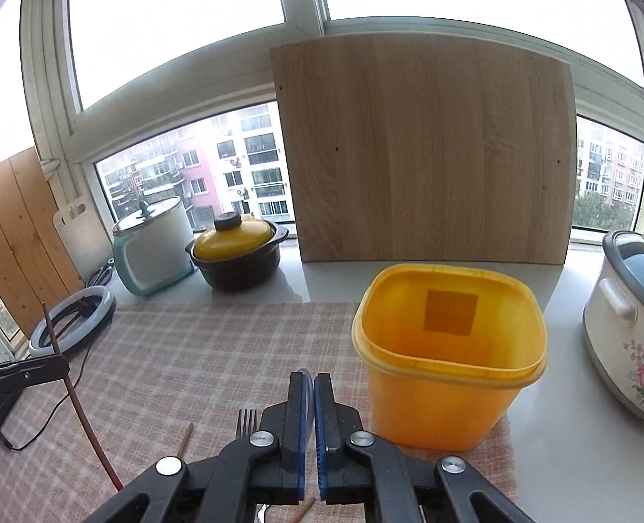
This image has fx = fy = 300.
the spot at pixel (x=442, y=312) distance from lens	27 cm
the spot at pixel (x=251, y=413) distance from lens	30 cm
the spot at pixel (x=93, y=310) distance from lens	51 cm
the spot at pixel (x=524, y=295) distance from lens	21 cm
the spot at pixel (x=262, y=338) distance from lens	40 cm
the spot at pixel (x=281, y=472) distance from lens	6 cm
